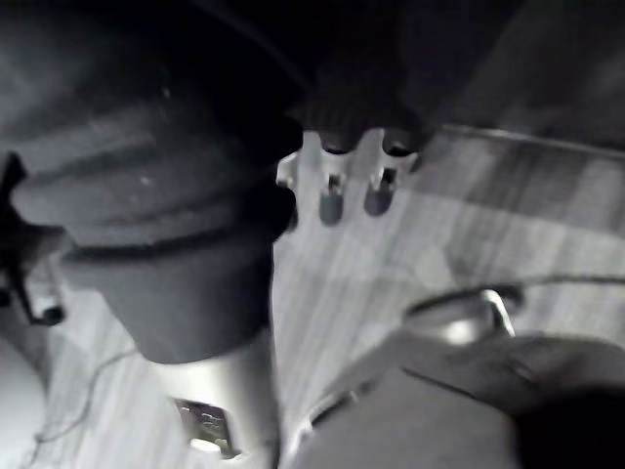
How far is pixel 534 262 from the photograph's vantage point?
517mm

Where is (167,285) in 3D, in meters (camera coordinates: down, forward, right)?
(0.009, 0.064, -0.030)

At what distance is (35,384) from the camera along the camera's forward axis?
90.3 cm

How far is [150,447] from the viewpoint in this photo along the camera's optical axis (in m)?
0.74

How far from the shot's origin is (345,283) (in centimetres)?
63.5

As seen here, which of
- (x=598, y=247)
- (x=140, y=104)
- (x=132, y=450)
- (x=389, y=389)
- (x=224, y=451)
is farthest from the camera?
(x=132, y=450)

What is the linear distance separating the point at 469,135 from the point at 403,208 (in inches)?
7.07

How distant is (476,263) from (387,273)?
16.1 cm

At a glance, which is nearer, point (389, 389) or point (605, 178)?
point (389, 389)

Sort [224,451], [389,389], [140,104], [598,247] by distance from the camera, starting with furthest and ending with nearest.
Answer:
[598,247] → [389,389] → [224,451] → [140,104]

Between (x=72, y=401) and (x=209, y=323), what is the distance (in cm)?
112.5

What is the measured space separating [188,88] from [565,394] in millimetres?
198

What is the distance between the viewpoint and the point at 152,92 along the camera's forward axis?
0.07 metres

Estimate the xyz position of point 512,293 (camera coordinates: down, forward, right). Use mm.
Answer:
(86, 524, 367)

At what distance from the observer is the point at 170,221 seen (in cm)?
6.0

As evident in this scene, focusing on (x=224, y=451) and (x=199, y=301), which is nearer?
(x=199, y=301)

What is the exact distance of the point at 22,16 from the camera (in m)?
0.07

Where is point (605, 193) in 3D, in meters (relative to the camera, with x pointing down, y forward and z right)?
(-0.086, 0.487, 0.502)

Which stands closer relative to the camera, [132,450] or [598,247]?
[598,247]

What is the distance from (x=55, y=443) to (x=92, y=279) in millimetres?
1227

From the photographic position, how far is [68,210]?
59 millimetres

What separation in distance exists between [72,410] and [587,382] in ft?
3.83

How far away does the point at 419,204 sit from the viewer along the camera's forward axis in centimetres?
59.2
